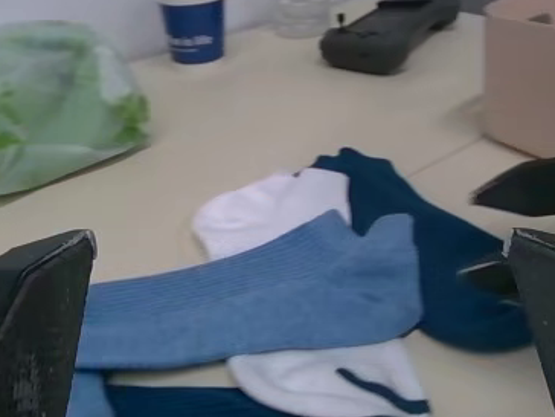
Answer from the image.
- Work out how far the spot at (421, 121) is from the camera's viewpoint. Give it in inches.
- 20.3 inches
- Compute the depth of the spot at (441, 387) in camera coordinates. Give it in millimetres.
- 272 millimetres
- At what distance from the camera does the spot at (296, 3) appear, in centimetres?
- 74.9 centimetres
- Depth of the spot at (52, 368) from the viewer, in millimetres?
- 81 millimetres
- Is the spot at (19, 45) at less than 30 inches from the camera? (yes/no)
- yes
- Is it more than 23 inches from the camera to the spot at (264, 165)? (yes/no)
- no
